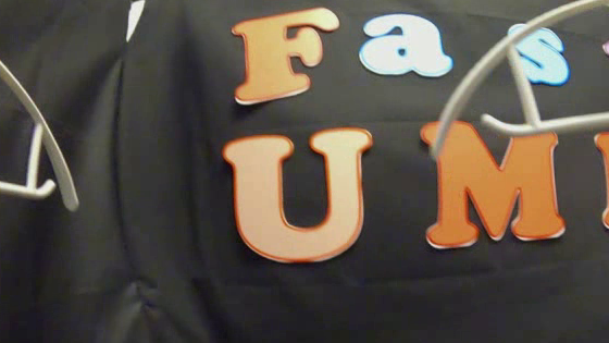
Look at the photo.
Tell me how far into the scene the point at (256, 188) sits, measured from the camera. 727 millimetres
Tell me how far into the scene the point at (320, 304) sits, measured from the camera. 678 millimetres
Tell me how far into the scene the point at (177, 192) sits, measured from the camera. 766 millimetres
